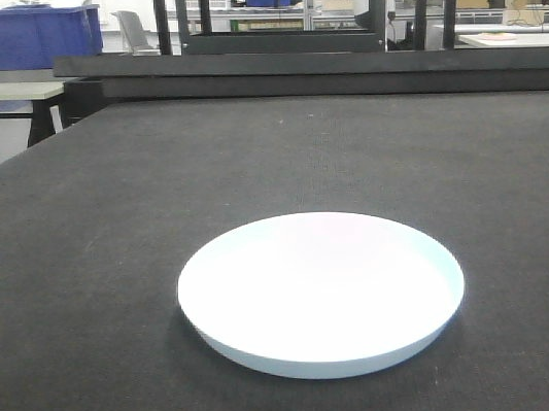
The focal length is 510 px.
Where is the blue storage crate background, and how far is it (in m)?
(32, 36), 1.558 m
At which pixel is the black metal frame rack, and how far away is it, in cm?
(207, 41), 175.2 cm
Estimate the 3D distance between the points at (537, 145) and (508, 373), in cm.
47.9
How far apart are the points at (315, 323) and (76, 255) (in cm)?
22.1
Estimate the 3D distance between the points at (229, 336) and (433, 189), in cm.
30.0
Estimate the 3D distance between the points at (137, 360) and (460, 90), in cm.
88.2
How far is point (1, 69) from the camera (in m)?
1.584
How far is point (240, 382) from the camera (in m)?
0.270
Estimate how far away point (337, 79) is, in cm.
99.8
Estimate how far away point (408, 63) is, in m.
0.978
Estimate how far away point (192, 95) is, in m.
1.011
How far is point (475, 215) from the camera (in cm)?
46.7
